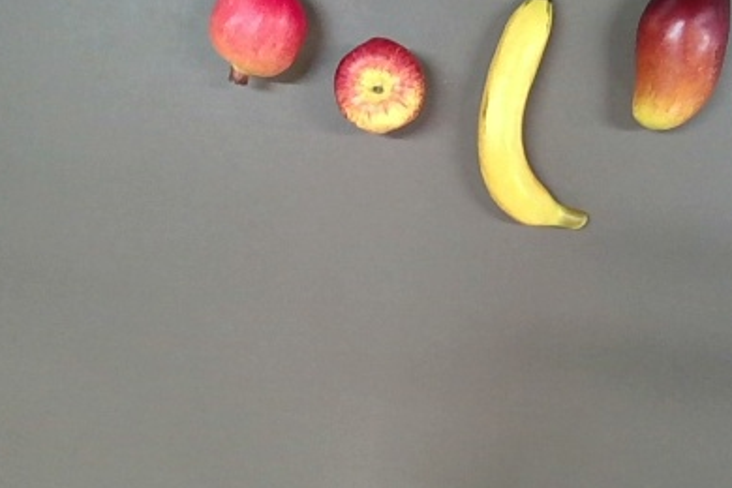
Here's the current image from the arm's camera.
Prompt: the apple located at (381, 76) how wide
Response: around 0.070 meters

